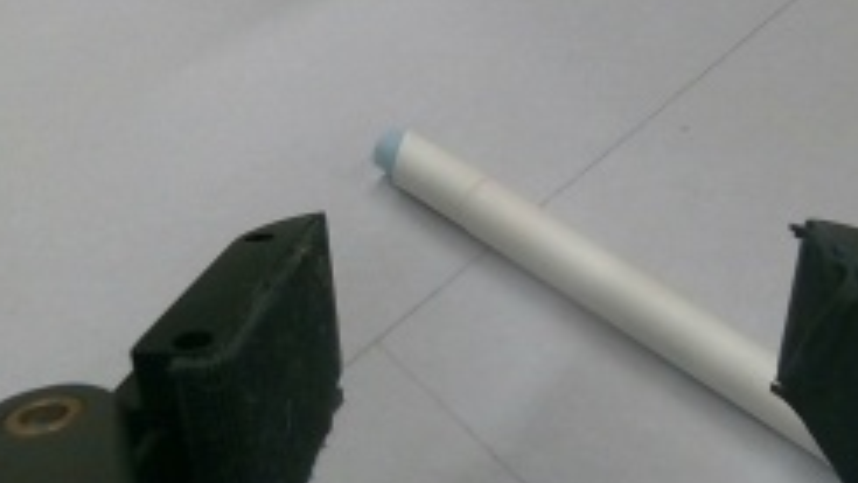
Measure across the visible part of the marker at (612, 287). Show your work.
Actual size ≈ 1.2 cm
Endpoints: (596, 313), (628, 263)
Size in the image = √((628 - 596)² + (313 - 263)²) = 59 px
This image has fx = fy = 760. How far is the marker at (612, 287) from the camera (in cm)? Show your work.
Distance = focal length × actual size / size in the image = 760 × 1.2 / 59 = 15.5 cm
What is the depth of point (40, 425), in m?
0.074
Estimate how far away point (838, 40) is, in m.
0.206
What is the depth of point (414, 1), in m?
0.214
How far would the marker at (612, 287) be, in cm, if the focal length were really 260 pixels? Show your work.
Distance = focal length × actual size / size in the image = 260 × 1.2 / 59 = 5.3 cm
